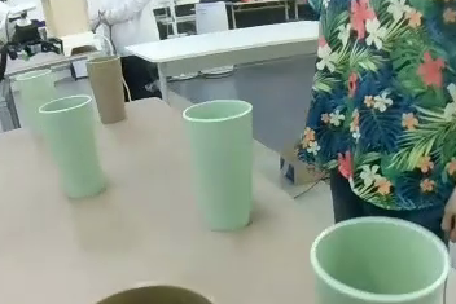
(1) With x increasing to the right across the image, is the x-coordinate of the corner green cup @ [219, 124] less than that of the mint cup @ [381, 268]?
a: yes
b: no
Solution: a
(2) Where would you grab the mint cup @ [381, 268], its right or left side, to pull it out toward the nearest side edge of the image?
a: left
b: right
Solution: b
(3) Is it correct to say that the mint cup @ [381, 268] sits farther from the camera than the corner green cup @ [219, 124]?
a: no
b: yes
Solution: a
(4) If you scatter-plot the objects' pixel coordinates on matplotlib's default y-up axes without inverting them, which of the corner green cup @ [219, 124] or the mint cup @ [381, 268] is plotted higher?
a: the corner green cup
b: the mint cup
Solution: b
